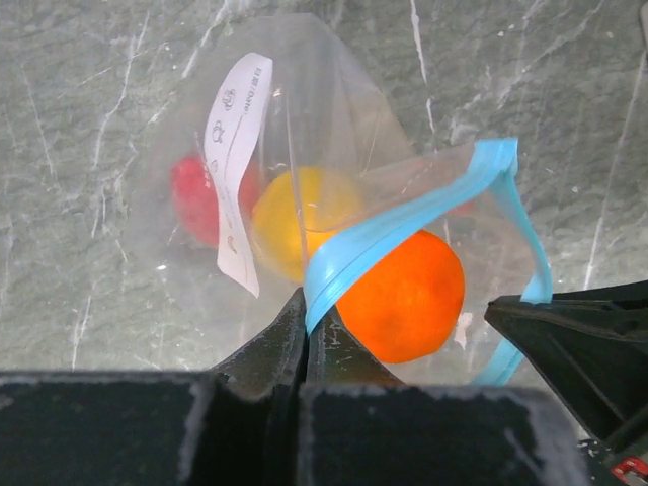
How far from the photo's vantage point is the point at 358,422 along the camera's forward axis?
0.105 feet

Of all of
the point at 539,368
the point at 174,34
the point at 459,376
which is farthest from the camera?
the point at 459,376

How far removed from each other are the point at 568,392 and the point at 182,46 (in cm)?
35.6

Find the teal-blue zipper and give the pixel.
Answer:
(391,228)

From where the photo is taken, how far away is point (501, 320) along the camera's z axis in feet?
0.741

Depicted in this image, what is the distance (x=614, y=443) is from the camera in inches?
7.22

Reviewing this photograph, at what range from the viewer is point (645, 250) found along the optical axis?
371mm

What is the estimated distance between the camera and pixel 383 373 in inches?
3.09

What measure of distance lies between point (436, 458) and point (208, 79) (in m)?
0.368

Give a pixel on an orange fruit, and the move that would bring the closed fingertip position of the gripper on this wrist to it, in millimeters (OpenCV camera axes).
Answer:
(406,294), offset (45, 8, 71)

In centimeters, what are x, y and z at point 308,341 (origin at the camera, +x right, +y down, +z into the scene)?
(-0.3, 2.2, 9.9)

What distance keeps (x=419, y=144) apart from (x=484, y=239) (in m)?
0.097

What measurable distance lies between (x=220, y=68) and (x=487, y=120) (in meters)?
0.223

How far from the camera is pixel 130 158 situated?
0.356 meters

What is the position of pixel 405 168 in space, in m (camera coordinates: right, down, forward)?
(0.067, -0.061, 0.356)

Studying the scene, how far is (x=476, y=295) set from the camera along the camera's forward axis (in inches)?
14.60

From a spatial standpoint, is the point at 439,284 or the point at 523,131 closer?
the point at 439,284

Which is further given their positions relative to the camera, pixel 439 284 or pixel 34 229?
pixel 34 229

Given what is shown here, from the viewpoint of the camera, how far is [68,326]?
1.194 ft
